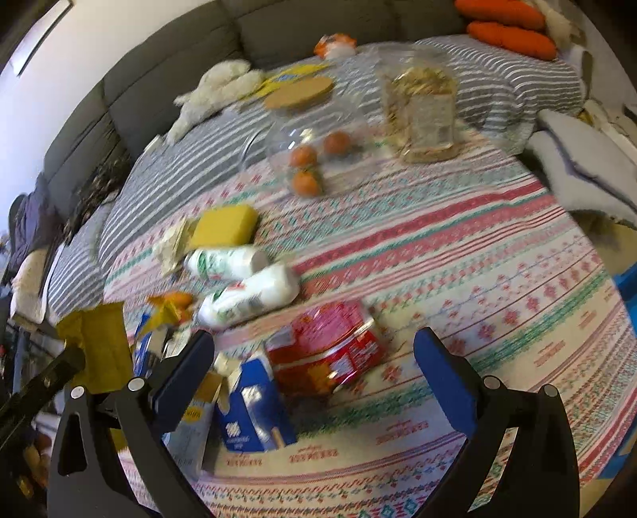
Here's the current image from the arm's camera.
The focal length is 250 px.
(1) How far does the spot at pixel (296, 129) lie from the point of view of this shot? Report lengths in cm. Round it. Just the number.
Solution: 24
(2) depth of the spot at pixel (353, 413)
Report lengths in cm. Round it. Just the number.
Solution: 16
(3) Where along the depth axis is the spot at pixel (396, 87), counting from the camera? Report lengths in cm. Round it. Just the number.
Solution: 21
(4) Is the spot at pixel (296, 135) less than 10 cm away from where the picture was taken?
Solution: nope
